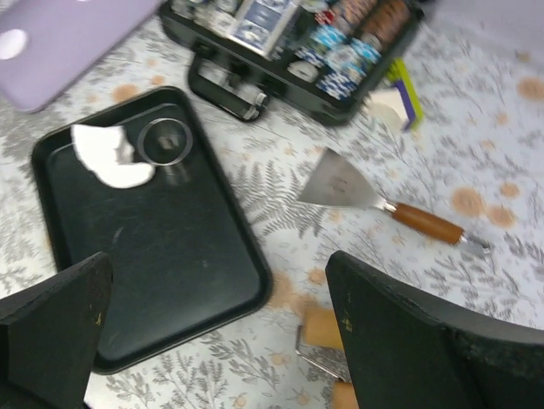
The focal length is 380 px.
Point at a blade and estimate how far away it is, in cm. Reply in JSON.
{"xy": [336, 186], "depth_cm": 48.4}
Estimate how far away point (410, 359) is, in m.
0.083
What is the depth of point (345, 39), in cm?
50.2
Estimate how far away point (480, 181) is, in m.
0.470
